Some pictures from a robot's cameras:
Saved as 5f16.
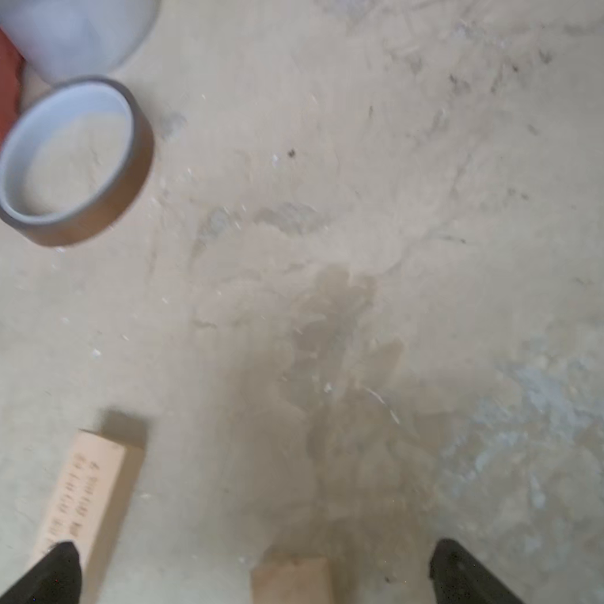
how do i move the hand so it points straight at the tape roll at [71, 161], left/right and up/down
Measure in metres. left 0.101 m, up 0.074 m
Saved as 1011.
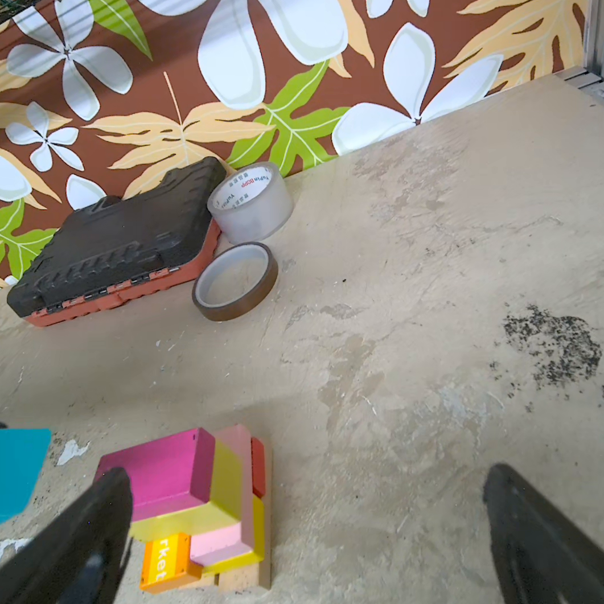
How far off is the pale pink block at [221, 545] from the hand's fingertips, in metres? 0.130 m
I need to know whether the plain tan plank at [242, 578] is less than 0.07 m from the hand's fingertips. no
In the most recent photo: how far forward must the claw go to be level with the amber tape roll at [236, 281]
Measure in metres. 0.301 m
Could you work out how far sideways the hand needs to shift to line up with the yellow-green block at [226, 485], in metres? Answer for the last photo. left 0.037 m
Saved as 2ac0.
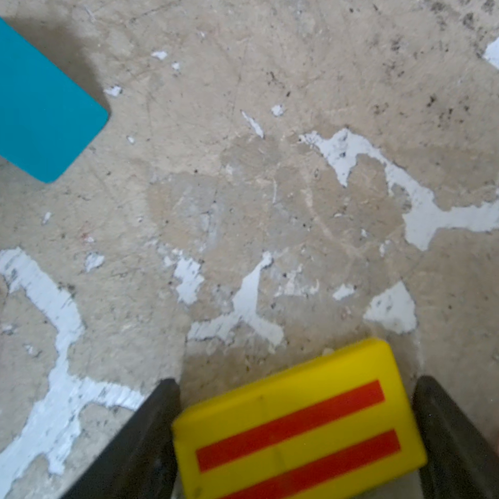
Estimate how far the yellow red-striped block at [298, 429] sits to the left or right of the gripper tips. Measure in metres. right 0.002 m
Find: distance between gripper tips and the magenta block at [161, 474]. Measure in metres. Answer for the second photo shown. 0.110 m
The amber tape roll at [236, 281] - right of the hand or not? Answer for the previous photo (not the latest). no
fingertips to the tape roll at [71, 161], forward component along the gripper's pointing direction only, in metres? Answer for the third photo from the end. 0.182 m
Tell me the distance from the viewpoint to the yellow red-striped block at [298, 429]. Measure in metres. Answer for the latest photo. 0.081 m
